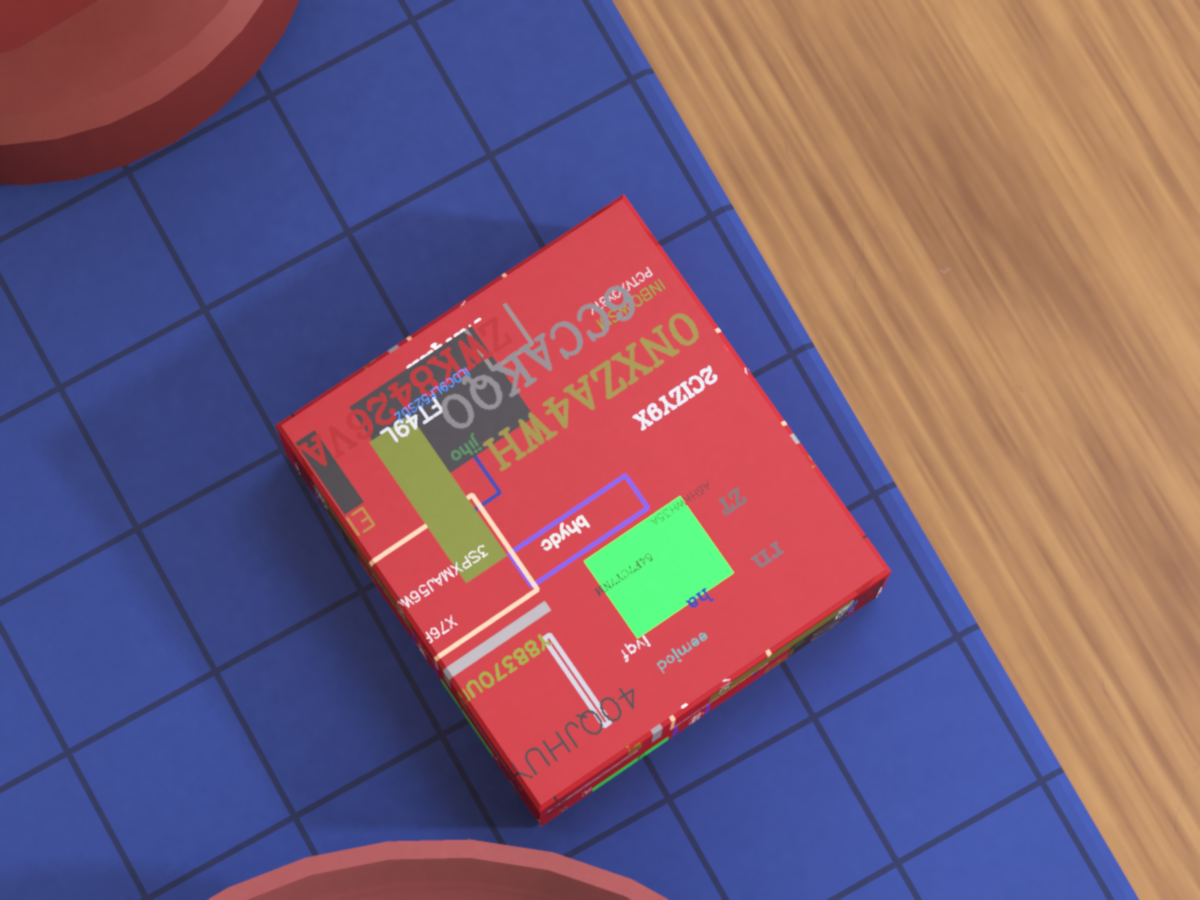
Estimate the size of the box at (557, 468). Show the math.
True size: about 8.3 cm
Edge pixels: (449, 310), (719, 704)
Apparent size = sqrt((719 - 449)^2 + (704 - 310)^2) = 478 px
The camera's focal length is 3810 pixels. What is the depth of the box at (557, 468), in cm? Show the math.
Depth = focal length * true size / apparent size = 3810 * 8.3 / 478 = 66.2 cm
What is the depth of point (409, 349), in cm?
65.8
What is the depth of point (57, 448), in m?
0.683
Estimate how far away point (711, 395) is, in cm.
65.7
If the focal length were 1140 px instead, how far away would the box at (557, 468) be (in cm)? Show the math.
Depth = focal length * true size / apparent size = 1140 * 8.3 / 478 = 19.8 cm
